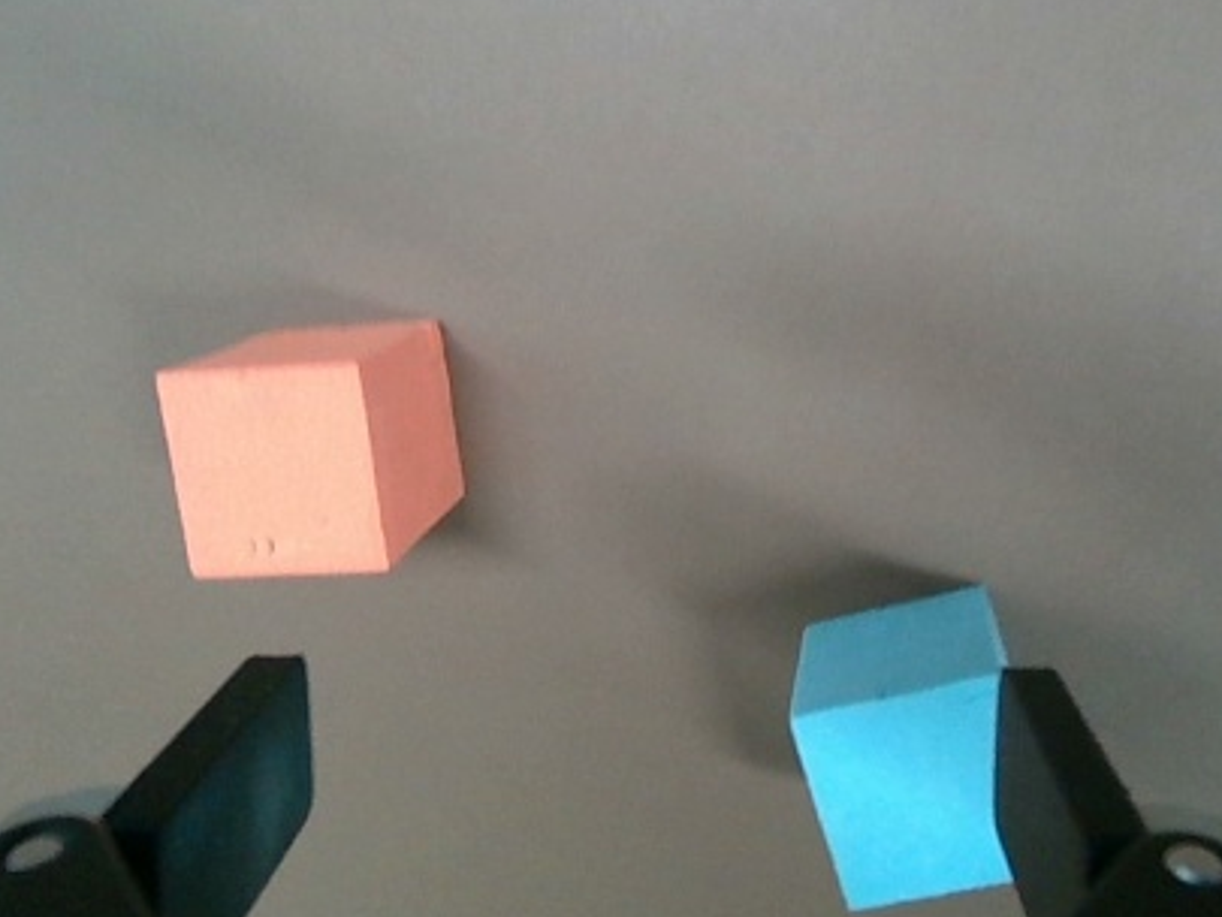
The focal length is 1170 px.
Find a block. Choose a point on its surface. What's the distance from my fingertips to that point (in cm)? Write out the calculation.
Where the fingertips would meet: at (654, 726), depth ≈ 16.4 cm
Block: at (312, 435), depth ≈ 31.7 cm
Forward = object depth - fingertip depth = 31.7 - 16.4 = 15.3 cm
Right of the fingertips ≈ -10.2 cm
Down from the fingertips ≈ -2.1 cm
Total distance = √(forward² + right² + down²) = √(15.3² + (-10.2)² + (-2.1)²) = 18.5 cm
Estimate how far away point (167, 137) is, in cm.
36.9
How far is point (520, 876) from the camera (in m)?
0.404
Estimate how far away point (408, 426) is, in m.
0.342
